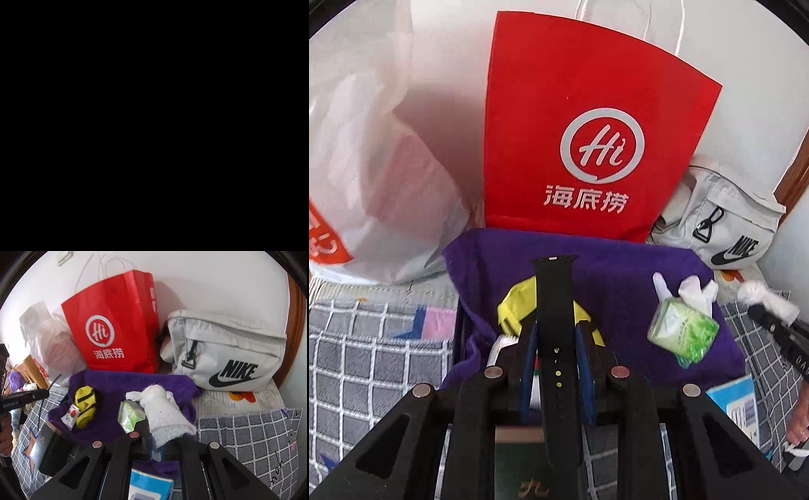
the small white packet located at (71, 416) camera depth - 23 cm
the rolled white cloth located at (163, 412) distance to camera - 9 cm
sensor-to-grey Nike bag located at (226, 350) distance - 20 cm
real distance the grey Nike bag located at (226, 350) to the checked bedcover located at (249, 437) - 19 cm
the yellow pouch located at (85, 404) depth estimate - 26 cm
